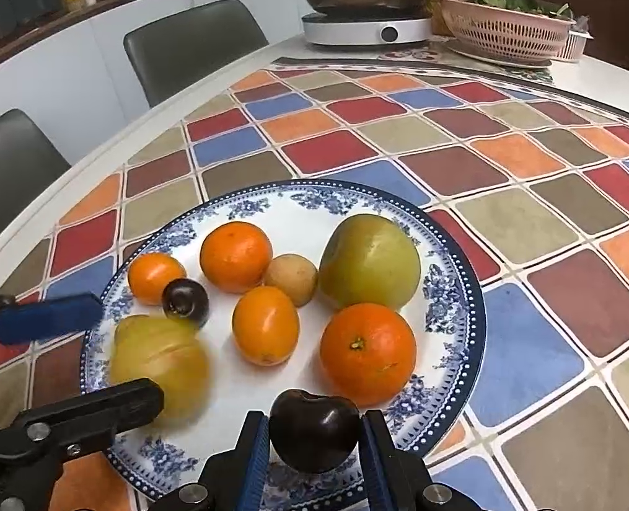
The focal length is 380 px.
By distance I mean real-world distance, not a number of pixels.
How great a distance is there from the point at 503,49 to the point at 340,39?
0.270m

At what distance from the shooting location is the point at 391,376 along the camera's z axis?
0.448 ft

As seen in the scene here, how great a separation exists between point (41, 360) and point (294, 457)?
0.199 meters

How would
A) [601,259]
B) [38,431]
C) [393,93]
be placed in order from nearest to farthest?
[38,431] < [601,259] < [393,93]

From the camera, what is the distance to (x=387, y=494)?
0.072 m

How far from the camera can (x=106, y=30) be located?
838 mm

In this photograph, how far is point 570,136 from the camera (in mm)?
330

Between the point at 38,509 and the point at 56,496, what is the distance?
0.359 feet

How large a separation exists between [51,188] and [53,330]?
35.3 centimetres

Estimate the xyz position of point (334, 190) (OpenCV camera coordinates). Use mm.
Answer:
(13, -44, 257)

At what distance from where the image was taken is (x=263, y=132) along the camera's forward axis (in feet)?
1.245

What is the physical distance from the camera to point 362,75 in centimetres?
49.4

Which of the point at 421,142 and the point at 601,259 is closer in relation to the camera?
the point at 601,259

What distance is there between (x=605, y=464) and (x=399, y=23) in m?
0.653

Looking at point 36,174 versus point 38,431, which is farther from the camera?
point 36,174

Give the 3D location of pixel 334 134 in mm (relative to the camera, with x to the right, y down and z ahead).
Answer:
(19, -115, 351)

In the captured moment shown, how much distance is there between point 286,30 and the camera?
1.587m

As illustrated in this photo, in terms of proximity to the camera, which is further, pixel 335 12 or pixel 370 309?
pixel 335 12

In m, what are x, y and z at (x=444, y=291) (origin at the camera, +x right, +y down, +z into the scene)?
(0.064, 0.017, 0.183)

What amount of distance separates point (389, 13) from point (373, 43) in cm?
6.9

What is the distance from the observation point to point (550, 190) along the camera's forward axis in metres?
0.258

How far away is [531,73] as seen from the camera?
1.652 ft

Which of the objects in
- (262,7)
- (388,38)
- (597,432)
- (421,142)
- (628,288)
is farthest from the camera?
(262,7)
